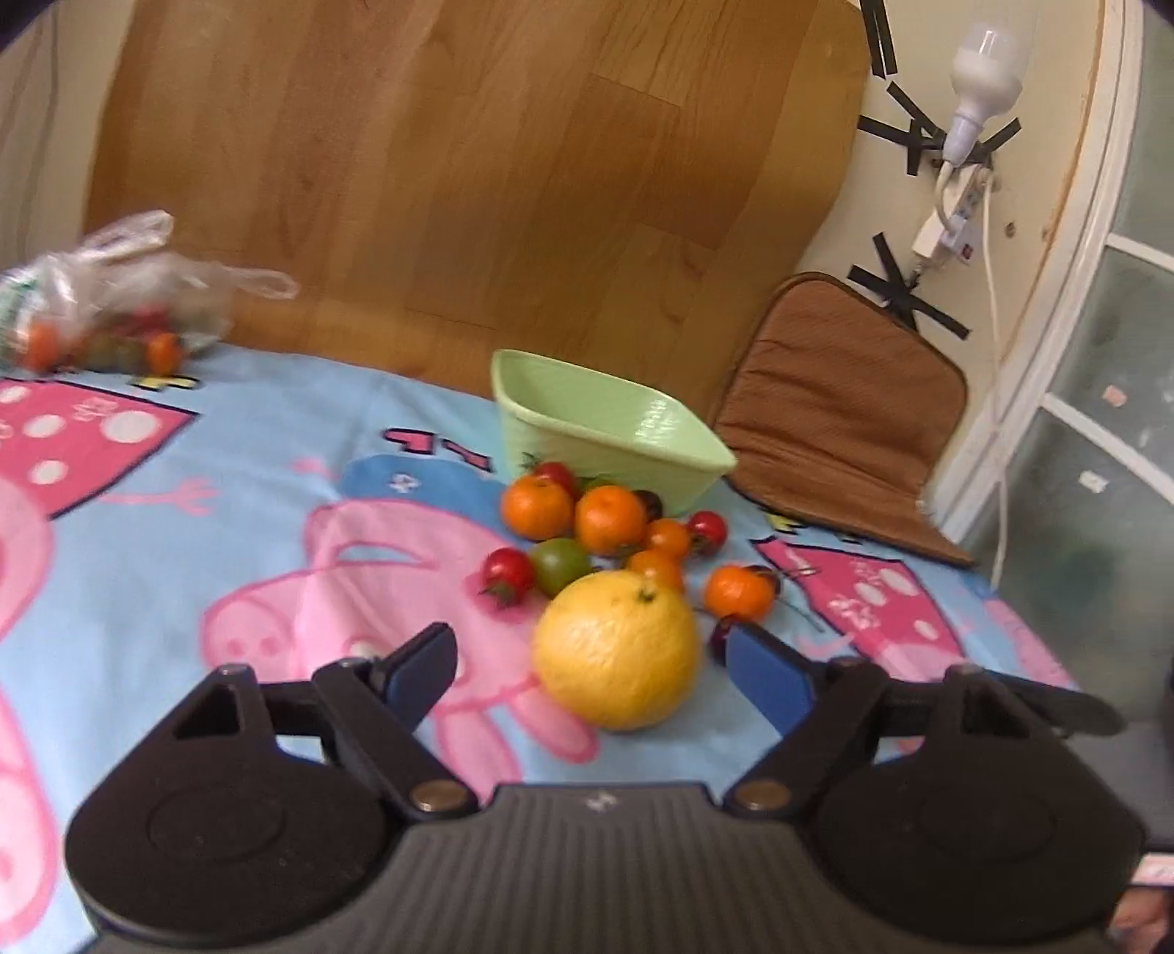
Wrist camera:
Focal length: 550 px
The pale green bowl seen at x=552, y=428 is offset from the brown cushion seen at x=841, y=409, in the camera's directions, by 311 millimetres left, 68 millimetres down and 271 millimetres back.
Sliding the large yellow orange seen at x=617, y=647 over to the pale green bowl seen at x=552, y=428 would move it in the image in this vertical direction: up.
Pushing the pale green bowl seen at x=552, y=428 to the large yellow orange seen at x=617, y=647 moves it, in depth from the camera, closer
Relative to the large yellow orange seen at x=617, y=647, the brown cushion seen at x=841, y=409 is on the right in the image.
